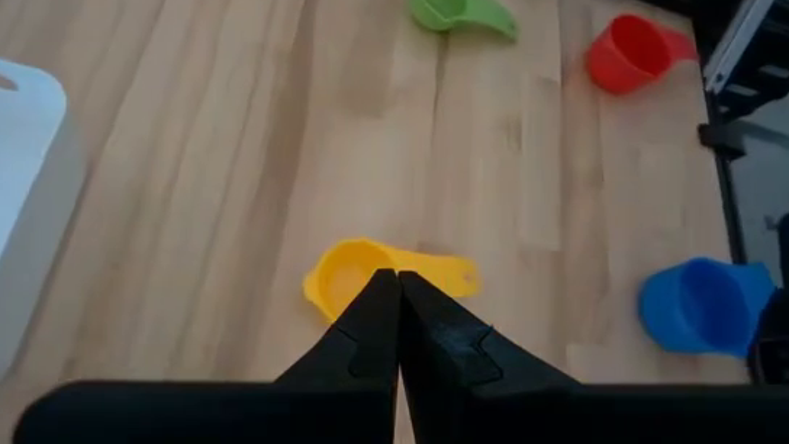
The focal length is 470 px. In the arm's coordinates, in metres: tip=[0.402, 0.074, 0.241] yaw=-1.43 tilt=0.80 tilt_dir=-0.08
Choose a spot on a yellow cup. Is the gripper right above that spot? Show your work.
Yellow cup: at (348, 266)
Where the gripper would land: (302, 384)
Gap right in the picture ≈ 0.029 m
Gap up in the picture ≈ 0.082 m
Picture right, in the arm's axes = (cos(yaw), sin(yaw)) = (cos(-1.43), sin(-1.43)) = (0.140, -0.990)
Picture up, in the arm's axes = (-sin(yaw), cos(yaw)) = (0.990, 0.140)
Move = gap right × picture right + gap up × picture up = 0.029 × (0.140, -0.990) + 0.082 × (0.990, 0.140) = (0.085, -0.017) m
Target = tip + move = (0.402, 0.074) + (0.085, -0.017) = (0.487, 0.057) m
Distance to move = √(0.085² + (-0.017)²) = 0.087 m
Lined up (within 0.02 m)? 0.087 ≥ 0.02, so no
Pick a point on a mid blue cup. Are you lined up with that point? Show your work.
Mid blue cup: at (705, 296)
Where the gripper would land: (302, 384)
Gap right in the picture ≈ 0.362 m
Gap up in the picture ≈ 0.079 m
Picture right, in the arm's axes = (cos(yaw), sin(yaw)) = (cos(-1.43), sin(-1.43)) = (0.140, -0.990)
Picture up, in the arm's axes = (-sin(yaw), cos(yaw)) = (0.990, 0.140)
Move = gap right × picture right + gap up × picture up = 0.362 × (0.140, -0.990) + 0.079 × (0.990, 0.140) = (0.129, -0.347) m
Target = tip + move = (0.402, 0.074) + (0.129, -0.347) = (0.531, -0.273) m
Distance to move = √(0.129² + (-0.347)²) = 0.370 m
Lined up (within 0.02 m)? 0.370 ≥ 0.02, so no
